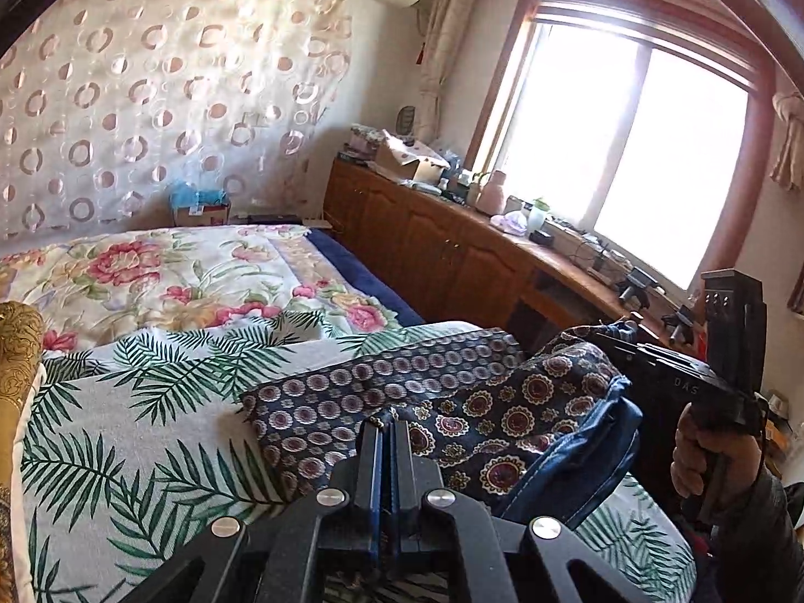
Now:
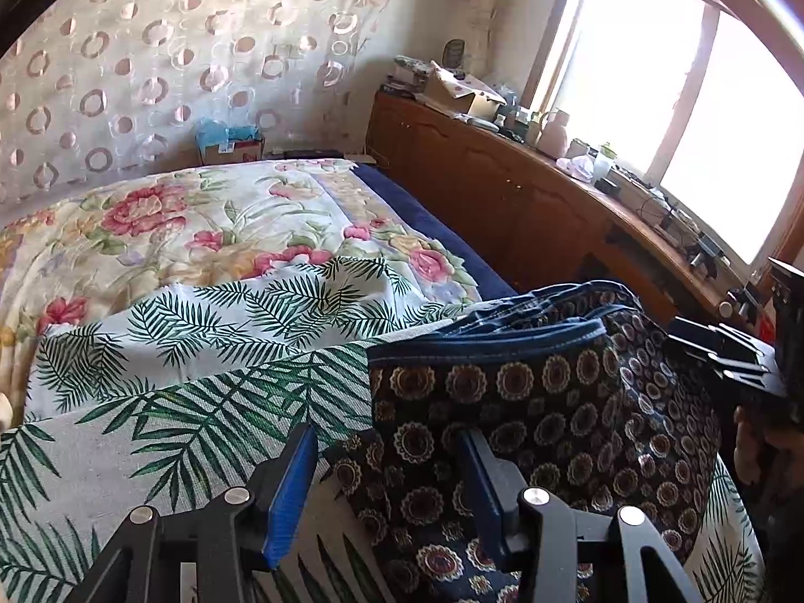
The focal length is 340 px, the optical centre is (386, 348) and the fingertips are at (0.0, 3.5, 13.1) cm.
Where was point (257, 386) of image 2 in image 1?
[207, 366]
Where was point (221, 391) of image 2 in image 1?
[187, 368]
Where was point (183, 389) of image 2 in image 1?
[165, 366]
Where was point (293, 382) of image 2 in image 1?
[228, 366]
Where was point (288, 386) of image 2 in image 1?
[225, 367]
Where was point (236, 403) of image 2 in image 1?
[194, 374]
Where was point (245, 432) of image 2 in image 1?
[198, 388]
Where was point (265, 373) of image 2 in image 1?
[212, 361]
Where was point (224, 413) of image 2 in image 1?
[187, 379]
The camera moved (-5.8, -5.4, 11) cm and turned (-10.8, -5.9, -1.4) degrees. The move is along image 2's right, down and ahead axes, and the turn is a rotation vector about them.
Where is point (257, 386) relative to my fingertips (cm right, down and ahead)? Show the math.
In image 1: (207, 366)
Lens distortion: significant, but it mostly cancels in the depth
With the camera's turn undone = (207, 366) rotated by (10.8, 5.9, 1.4) degrees = (249, 298)
Shift in y = 298 - 386 = -88 px
Pixels from centre = 298 - 348 = -50 px
Depth = (focal length * move down - pixels from centre * move ahead) / shift = (340 * (-5.4) - (-50) * 11) / (-88) = (-1836 - (-550)) / (-88) = -1286 / (-88) = 14.6 cm
Right of the camera ~ -5.9 cm
Down from the camera ~ 1.7 cm
From the fingertips = (right, down, depth) - fingertips = (-5.9, 1.7, 14.6) - (0.0, 3.5, 13.1) = (-5.9, -1.8, 1.5) cm
Between the fingers? no
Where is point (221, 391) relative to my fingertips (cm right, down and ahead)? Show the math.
In image 1: (187, 368)
Lens distortion: significant, but it mostly cancels in the depth
With the camera's turn undone = (187, 368) rotated by (10.8, 5.9, 1.4) degrees = (231, 300)
Shift in y = 300 - 391 = -91 px
Pixels from centre = 300 - 348 = -48 px
Depth = (focal length * move down - pixels from centre * move ahead) / shift = (340 * (-5.4) - (-48) * 11) / (-91) = (-1836 - (-528)) / (-91) = -1308 / (-91) = 14.4 cm
Right of the camera ~ -7.6 cm
Down from the camera ~ 2.0 cm
From the fingertips = (right, down, depth) - fingertips = (-7.6, 2.0, 14.4) - (0.0, 3.5, 13.1) = (-7.6, -1.5, 1.3) cm
Between the fingers? no
